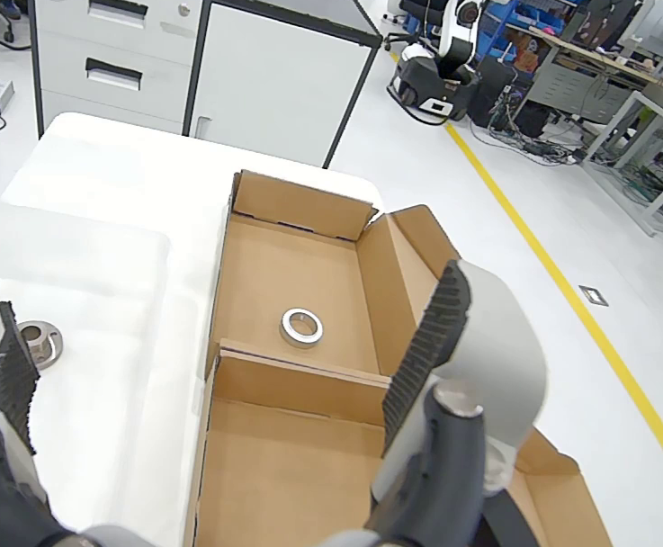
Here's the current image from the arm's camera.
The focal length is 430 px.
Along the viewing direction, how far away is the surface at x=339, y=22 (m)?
0.939 m.
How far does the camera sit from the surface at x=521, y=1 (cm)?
The camera is 458.2 cm from the surface at x=521, y=1.
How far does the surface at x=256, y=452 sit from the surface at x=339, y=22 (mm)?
Straight line: 894 mm.
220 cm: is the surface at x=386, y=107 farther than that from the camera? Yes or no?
Yes
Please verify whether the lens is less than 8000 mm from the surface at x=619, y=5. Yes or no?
Yes
